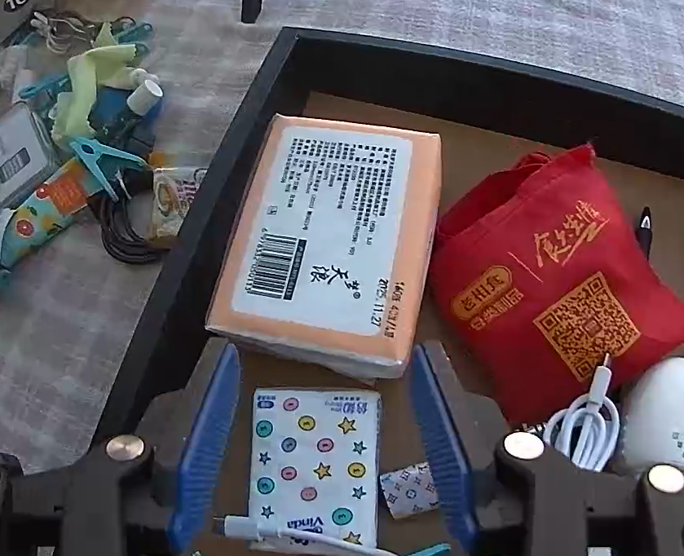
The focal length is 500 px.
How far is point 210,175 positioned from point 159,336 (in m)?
0.082

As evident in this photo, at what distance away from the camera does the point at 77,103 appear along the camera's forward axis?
0.293m

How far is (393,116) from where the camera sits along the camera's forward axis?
291mm

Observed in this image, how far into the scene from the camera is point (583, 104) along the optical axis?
0.791 ft

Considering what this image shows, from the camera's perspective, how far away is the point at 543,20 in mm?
312

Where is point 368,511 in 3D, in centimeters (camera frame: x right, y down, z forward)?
(1.1, 9.7, 19.2)

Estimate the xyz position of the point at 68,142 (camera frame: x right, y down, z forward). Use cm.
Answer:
(-18.5, -8.8, 29.4)

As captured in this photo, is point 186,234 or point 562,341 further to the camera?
point 186,234

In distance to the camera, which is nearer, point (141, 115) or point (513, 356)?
point (513, 356)

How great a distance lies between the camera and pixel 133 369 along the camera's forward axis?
20.5 centimetres

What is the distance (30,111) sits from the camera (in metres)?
0.291

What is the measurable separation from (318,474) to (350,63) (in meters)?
0.220

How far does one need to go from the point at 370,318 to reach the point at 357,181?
0.208 feet

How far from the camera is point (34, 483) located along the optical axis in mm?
70

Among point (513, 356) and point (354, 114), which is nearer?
point (513, 356)

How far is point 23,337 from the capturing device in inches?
10.62

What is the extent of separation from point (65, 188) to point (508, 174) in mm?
266
